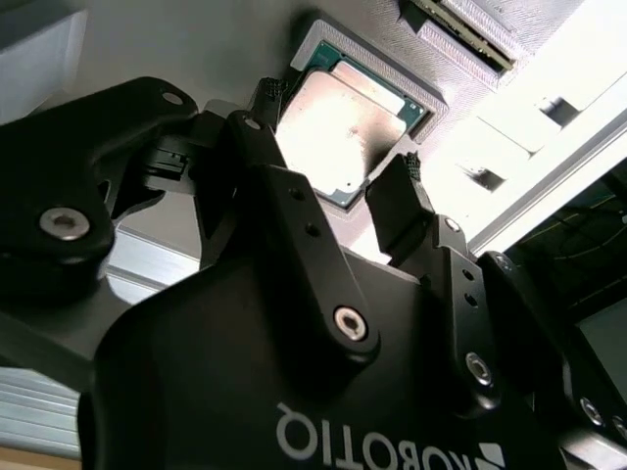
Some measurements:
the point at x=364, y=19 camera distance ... 5.2 inches.
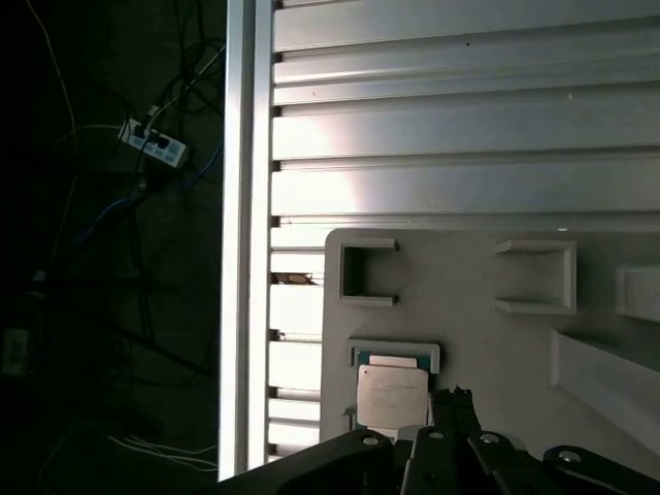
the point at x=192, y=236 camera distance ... 47.4 inches.
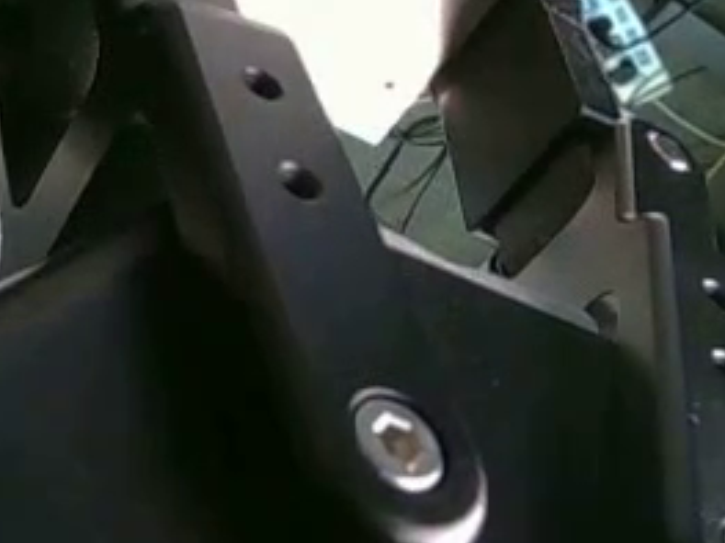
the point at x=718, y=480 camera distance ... 3.4 inches.
